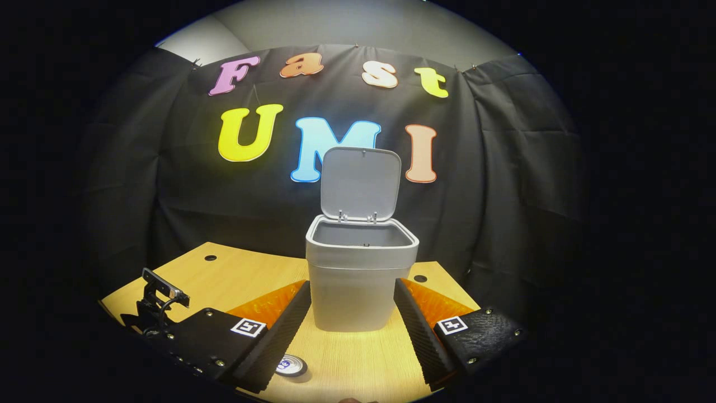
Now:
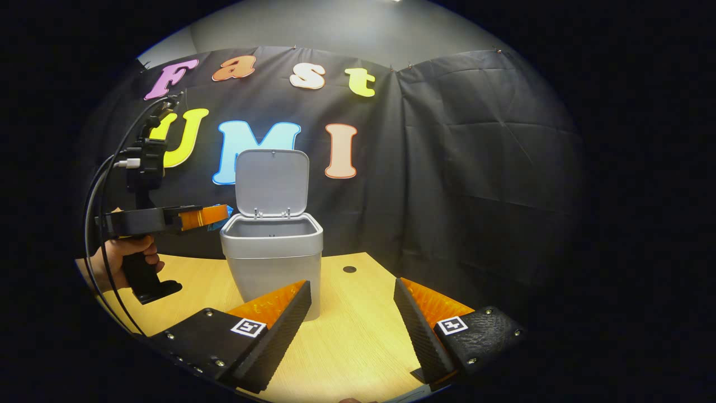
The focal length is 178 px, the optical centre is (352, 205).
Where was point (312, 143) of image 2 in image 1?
[393, 143]
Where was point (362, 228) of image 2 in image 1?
[437, 236]
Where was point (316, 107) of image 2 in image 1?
[393, 107]
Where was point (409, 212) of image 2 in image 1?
[484, 222]
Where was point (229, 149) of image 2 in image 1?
[308, 146]
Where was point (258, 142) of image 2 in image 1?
[338, 140]
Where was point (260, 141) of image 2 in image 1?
[341, 139]
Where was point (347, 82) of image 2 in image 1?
[419, 82]
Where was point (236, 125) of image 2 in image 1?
[314, 121]
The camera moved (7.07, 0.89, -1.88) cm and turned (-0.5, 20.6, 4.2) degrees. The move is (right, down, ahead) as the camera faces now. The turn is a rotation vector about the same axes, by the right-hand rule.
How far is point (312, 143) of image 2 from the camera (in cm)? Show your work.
Same point in image 1: (393, 143)
Lens distortion: too large to triangulate
Depth ≈ 71.1 cm
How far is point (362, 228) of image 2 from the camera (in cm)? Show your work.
Same point in image 1: (437, 236)
Lens distortion: too large to triangulate
Depth ≈ 90.7 cm
